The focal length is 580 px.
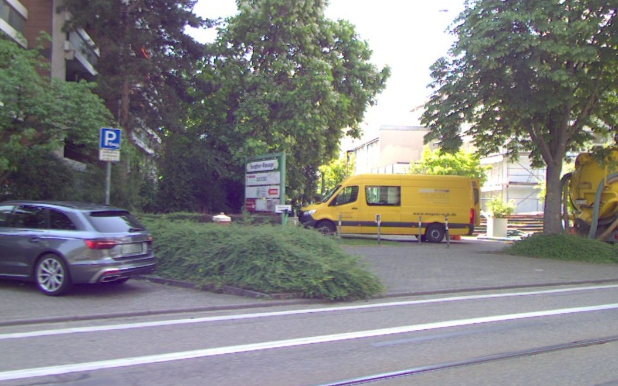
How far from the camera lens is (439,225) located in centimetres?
2296

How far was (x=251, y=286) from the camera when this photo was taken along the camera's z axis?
31.0ft

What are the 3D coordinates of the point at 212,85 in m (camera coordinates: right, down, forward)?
(-3.88, -4.13, 23.04)

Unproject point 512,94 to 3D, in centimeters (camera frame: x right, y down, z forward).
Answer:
(629, -295, 1855)

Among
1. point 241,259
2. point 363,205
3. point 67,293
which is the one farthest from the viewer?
point 363,205

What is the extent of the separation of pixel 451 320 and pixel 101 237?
17.2 feet

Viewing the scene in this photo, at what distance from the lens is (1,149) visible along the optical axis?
1343 cm

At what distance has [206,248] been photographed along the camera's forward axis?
34.7ft

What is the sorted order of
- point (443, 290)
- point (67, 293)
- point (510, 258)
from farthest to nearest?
point (510, 258) → point (443, 290) → point (67, 293)

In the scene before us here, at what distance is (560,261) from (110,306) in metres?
13.1

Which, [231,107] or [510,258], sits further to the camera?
[231,107]

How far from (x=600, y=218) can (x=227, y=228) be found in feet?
48.4

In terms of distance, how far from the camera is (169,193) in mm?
23012

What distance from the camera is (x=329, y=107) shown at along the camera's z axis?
25.8 metres

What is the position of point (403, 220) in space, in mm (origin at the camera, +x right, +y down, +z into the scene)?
(3676, 1044, 22936)

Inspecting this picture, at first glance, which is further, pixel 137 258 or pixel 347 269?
pixel 347 269

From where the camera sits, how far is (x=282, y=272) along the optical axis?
32.1 feet

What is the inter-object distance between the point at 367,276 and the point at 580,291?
4.13 metres

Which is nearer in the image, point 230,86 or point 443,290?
point 443,290

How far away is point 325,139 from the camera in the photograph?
27610 mm

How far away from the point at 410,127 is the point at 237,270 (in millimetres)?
46101

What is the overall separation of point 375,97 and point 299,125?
5.43m

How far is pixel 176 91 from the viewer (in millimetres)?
23805
